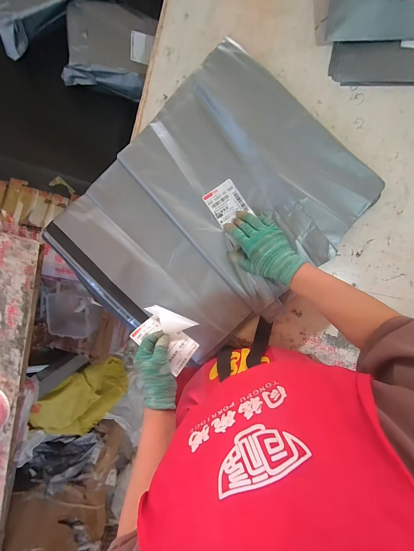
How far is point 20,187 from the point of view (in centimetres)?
67.0

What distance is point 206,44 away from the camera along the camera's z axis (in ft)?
1.651

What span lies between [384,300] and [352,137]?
0.374 meters

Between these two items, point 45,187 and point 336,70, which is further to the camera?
point 45,187

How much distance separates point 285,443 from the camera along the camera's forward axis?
225 mm

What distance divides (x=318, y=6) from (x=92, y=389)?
1.432 meters

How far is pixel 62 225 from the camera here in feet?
1.704

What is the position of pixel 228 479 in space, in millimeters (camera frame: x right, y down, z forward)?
(20, 191, 214)

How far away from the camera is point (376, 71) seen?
494 mm

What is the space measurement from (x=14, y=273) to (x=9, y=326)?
13.8 cm

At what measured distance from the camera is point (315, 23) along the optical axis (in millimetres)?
488

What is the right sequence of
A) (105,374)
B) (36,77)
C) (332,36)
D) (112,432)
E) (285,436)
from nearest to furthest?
(285,436) → (332,36) → (36,77) → (105,374) → (112,432)

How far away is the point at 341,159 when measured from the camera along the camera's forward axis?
48.7 centimetres

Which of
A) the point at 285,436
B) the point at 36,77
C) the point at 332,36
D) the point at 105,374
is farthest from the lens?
the point at 105,374

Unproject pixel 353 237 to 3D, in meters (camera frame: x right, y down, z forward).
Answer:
(0.337, -0.088, 0.530)

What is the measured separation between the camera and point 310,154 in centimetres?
48.2

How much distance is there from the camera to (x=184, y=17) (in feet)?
1.627

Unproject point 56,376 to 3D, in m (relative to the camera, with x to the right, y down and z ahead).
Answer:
(-0.562, 0.379, 0.860)

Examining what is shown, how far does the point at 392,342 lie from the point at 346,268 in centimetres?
25.3

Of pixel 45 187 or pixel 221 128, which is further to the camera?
pixel 45 187

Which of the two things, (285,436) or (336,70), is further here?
(336,70)

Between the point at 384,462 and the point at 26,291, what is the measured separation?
0.729 meters

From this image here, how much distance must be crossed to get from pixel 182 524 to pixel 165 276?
40.6cm
